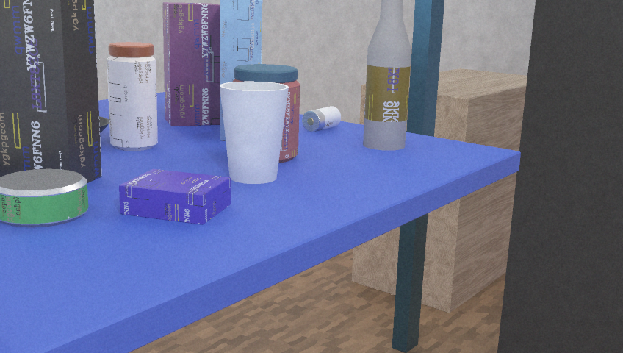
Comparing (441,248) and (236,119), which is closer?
(236,119)

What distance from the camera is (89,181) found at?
2.655 feet

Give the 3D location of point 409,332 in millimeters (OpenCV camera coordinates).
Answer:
(306, 484, 2266)

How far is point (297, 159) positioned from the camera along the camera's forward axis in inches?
37.24

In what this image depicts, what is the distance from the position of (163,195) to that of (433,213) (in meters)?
1.929

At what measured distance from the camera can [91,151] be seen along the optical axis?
31.73 inches

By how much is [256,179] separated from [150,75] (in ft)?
0.766

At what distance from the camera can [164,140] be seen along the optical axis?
3.367 ft

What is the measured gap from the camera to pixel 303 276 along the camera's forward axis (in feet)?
9.350

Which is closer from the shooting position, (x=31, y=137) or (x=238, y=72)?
(x=31, y=137)

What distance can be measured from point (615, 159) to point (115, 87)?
1364mm

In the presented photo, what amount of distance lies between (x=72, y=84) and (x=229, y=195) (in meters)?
0.204

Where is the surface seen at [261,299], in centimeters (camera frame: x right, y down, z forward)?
(-17.9, 44.5, 262.9)

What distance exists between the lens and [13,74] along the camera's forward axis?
76.1cm

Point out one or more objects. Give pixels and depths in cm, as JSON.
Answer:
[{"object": "battery", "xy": [321, 118], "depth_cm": 110.7}, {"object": "box", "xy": [175, 196], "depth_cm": 68.3}, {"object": "jar", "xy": [132, 95], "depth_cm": 93.6}]

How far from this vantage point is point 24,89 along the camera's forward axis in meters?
0.762

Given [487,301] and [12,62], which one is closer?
[12,62]

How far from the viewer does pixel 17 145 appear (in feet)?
2.564
